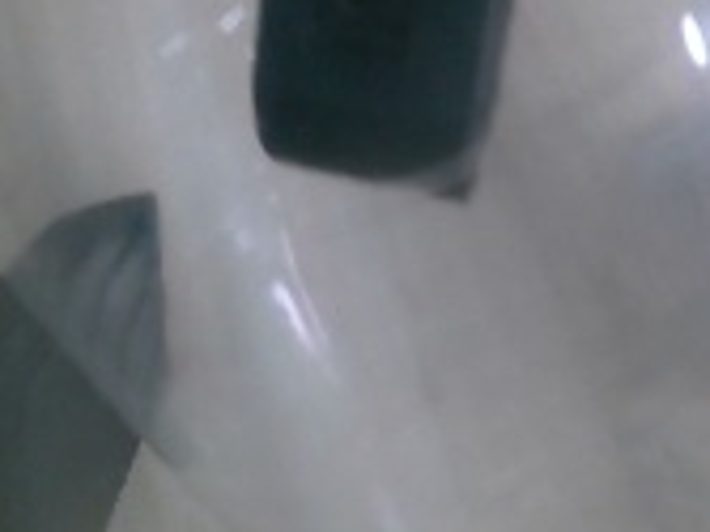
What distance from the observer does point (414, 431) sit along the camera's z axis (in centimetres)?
17.7

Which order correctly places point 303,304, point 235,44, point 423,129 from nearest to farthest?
point 423,129 < point 303,304 < point 235,44

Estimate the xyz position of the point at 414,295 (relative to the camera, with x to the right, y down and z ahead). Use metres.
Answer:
(0.012, 0.006, 0.189)

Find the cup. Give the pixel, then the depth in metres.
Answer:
[601, 517], 0.185 metres

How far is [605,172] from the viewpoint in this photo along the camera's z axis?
225 mm

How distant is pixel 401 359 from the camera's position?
0.596 feet

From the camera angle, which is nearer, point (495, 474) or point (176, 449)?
point (176, 449)

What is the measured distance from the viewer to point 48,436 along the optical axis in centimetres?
7.2

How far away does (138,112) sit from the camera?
0.183 meters

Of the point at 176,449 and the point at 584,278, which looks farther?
the point at 584,278

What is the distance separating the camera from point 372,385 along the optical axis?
0.177m

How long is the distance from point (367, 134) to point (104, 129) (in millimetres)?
100

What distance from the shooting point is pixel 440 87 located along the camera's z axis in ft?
0.289

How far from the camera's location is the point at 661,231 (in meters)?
0.218

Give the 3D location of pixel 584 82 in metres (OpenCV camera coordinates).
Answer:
(0.060, -0.048, 0.237)

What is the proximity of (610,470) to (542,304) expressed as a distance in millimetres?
37

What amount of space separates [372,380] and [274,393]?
20 millimetres

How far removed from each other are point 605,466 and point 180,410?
0.288 ft
